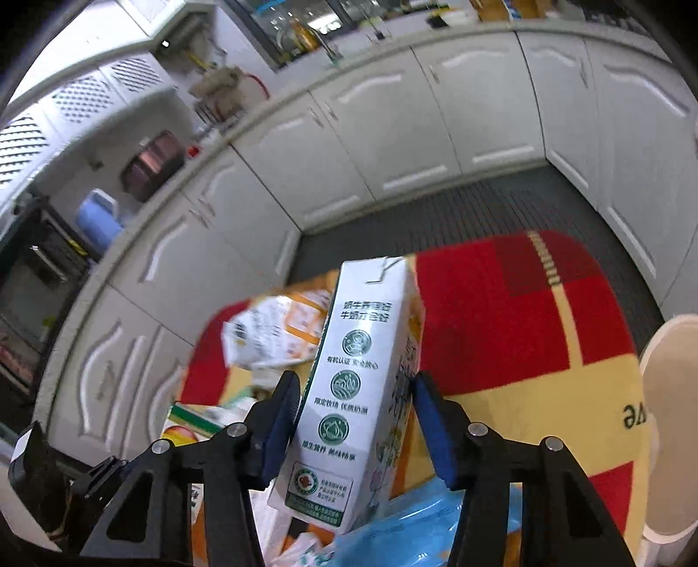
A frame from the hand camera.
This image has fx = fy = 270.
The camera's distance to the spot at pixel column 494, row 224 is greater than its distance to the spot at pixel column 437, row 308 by twenty-six inches.
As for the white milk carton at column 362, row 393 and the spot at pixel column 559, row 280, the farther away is the spot at pixel column 559, row 280.
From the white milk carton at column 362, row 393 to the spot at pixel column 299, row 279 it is forty-eight inches.
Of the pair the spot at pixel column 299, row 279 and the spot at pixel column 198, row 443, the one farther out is the spot at pixel column 299, row 279.
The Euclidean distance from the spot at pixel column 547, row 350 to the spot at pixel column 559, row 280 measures three inches.
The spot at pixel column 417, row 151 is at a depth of forty inches.
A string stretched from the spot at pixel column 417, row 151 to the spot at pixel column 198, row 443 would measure fifty inches.
